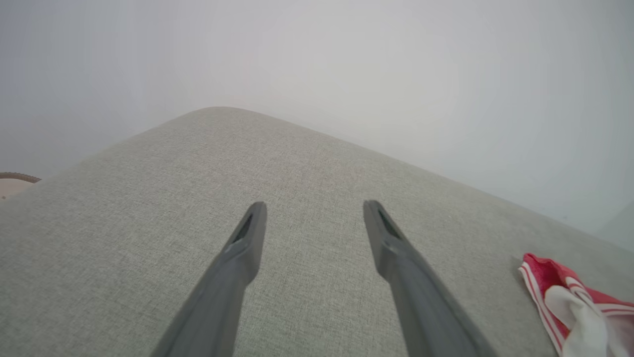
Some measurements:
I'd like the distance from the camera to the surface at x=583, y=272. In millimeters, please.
283
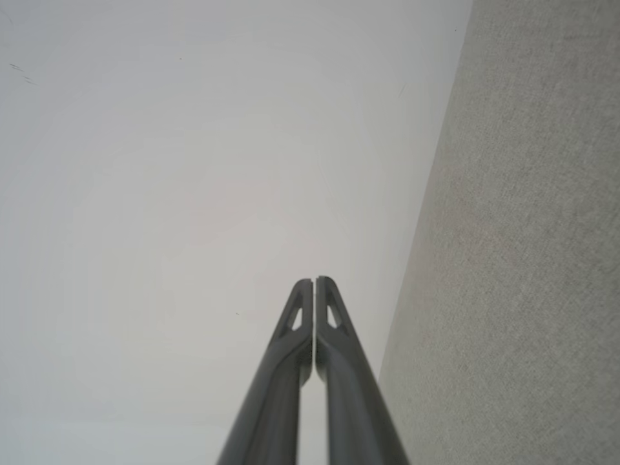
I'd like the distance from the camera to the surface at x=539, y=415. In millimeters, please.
187
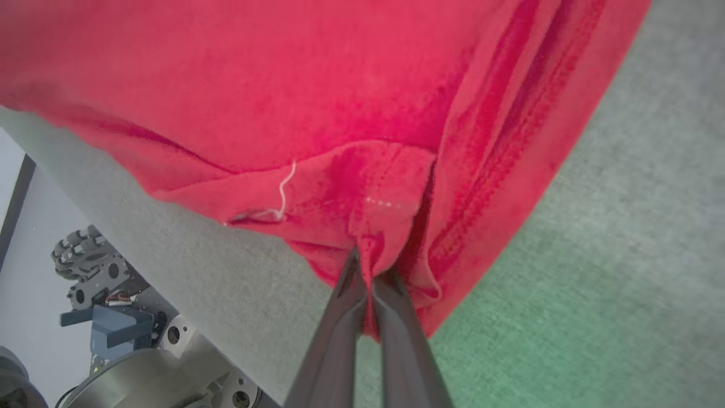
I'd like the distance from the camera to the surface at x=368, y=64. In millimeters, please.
102
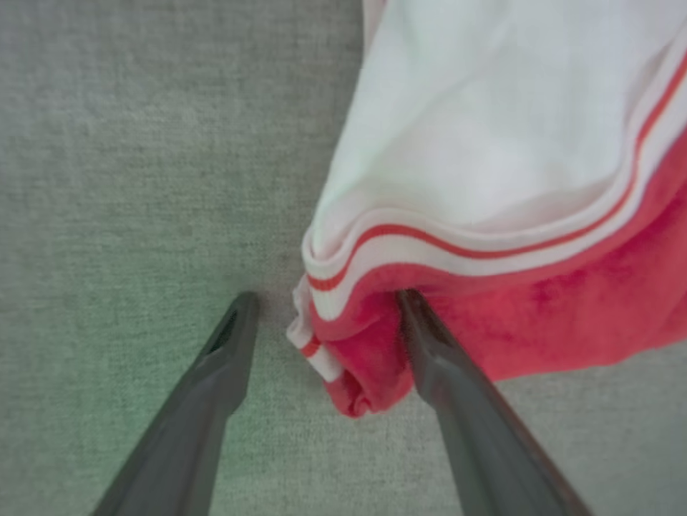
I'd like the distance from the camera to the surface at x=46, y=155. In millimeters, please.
77
